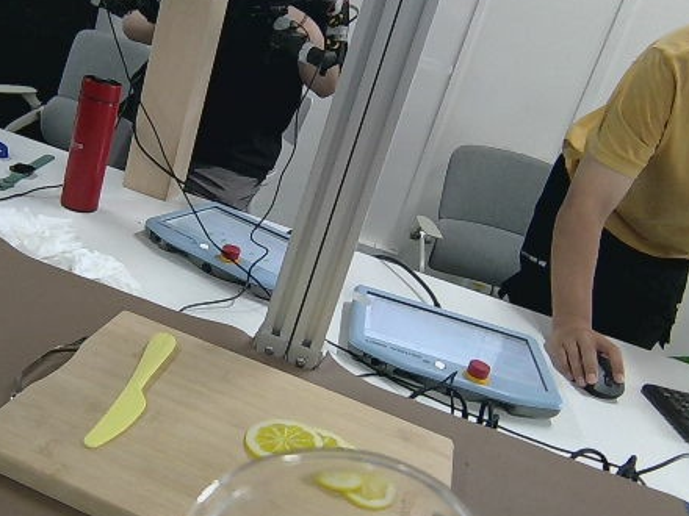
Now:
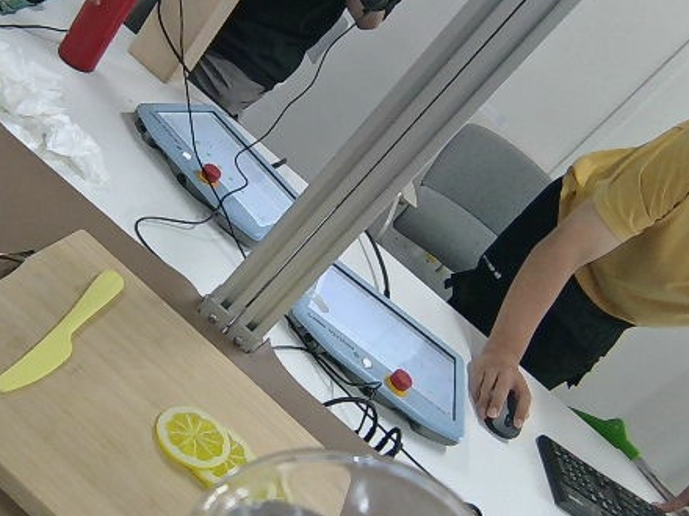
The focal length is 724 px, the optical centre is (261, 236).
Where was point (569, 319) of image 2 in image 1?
[626, 276]
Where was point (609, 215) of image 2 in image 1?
[610, 158]
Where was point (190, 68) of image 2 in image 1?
[182, 179]
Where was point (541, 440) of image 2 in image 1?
[646, 389]
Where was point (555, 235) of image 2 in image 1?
[570, 196]
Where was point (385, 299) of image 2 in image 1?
[436, 309]
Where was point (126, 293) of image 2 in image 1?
[180, 348]
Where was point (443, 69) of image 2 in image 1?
[375, 40]
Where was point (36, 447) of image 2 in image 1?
[139, 483]
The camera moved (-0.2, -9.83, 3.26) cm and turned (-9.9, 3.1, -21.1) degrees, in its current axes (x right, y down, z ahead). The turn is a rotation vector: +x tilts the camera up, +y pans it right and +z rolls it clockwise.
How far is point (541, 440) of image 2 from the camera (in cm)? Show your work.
Same point in image 1: (646, 389)
Lens distortion: small
Corrected for the turn = (646, 389) rotated by (9.9, -3.1, 21.1) degrees = (532, 375)
Shift in y = 375 - 440 = -65 px
Pixels from centre = 375 - 236 = 139 px
Depth = (focal length * move down - pixels from centre * move ahead) / shift = (724 * (-9.83) - 139 * 3.26) / (-65) = (-7116.92 - 453.14) / (-65) = -7570.06 / (-65) = 116.5 cm
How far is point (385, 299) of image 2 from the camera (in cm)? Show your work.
Same point in image 1: (436, 309)
Lens distortion: small
Corrected for the turn = (436, 309) rotated by (9.9, -3.1, 21.1) degrees = (380, 236)
Shift in y = 236 - 299 = -63 px
Pixels from centre = 236 - 236 = 0 px
Depth = (focal length * move down - pixels from centre * move ahead) / shift = (724 * (-9.83) - 0 * 3.26) / (-63) = (-7116.92 - 0) / (-63) = -7116.92 / (-63) = 113.0 cm
